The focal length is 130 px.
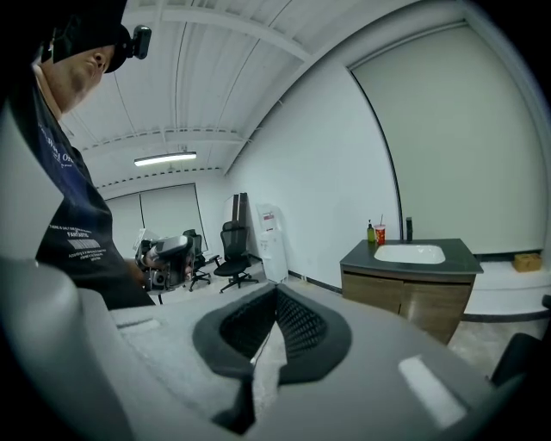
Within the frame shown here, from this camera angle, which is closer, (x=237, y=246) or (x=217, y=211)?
(x=237, y=246)

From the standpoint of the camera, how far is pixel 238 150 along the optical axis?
2.586 meters

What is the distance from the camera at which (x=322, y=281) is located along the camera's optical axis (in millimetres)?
1585

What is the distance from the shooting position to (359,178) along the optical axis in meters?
1.013

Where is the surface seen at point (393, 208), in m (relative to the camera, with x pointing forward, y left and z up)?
(0.826, -0.907, 0.090)

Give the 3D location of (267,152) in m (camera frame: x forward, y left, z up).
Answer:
(1.992, 0.193, 1.127)

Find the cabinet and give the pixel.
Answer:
[412, 299]

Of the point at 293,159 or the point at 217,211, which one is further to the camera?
the point at 217,211

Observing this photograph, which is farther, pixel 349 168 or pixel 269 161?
pixel 269 161

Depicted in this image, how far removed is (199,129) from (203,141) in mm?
229

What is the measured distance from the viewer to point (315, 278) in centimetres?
168.3

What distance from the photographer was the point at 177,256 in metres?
0.224

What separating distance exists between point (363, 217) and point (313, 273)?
1.037 metres

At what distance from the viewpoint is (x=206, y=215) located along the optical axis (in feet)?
11.705

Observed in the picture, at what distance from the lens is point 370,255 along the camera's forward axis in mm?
722

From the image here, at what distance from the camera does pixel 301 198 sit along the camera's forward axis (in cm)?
162.0

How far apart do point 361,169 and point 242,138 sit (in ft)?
7.382

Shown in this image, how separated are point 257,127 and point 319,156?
1.481 meters
